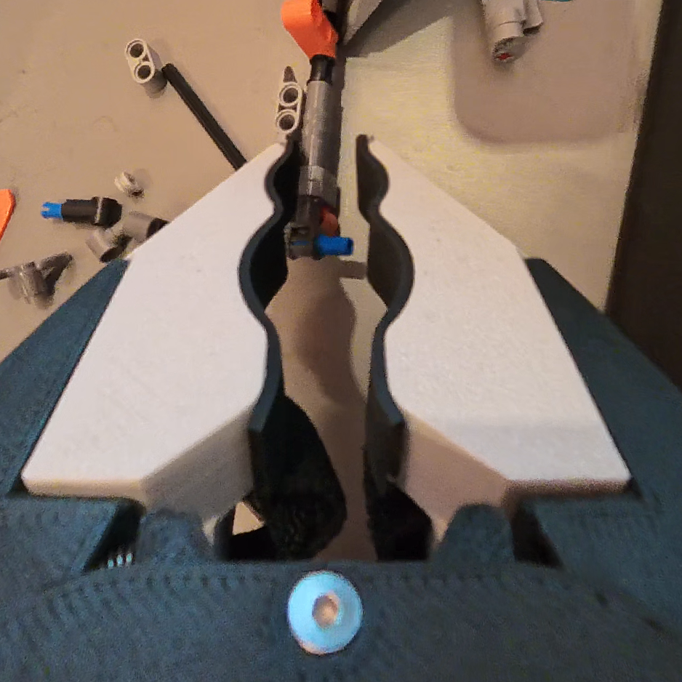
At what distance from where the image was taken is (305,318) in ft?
0.535

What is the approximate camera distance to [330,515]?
0.532ft

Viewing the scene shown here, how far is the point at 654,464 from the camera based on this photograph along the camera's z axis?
70 millimetres

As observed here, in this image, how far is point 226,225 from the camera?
0.099m

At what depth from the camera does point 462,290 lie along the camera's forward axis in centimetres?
8.9

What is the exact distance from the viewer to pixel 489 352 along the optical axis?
81 mm

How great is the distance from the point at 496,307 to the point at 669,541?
0.034 meters

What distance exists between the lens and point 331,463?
164 mm

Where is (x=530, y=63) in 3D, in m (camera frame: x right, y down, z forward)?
(0.052, -0.075, 0.148)

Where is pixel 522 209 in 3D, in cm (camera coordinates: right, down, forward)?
(4.7, -3.5, 15.0)

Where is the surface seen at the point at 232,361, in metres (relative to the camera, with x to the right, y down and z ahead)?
(-0.014, 0.002, 0.079)

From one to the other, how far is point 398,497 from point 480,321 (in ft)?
0.276

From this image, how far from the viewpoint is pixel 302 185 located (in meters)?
0.144

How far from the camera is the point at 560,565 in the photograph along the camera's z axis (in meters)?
0.063
